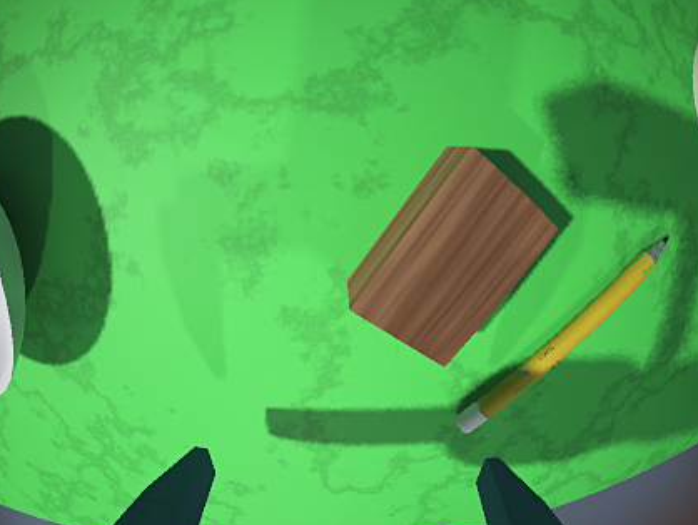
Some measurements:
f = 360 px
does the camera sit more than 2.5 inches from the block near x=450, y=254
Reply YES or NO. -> YES
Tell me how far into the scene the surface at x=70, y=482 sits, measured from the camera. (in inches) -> Somewhere near 5.5 inches.
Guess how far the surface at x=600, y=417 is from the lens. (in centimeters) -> Looks like 13.4 centimeters.
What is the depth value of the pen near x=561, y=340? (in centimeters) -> Depth: 11.1 centimeters.
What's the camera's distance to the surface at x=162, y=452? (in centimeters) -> Estimated at 13.0 centimeters.
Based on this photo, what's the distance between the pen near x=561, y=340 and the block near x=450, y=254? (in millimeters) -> Roughly 65 millimeters in a straight line.
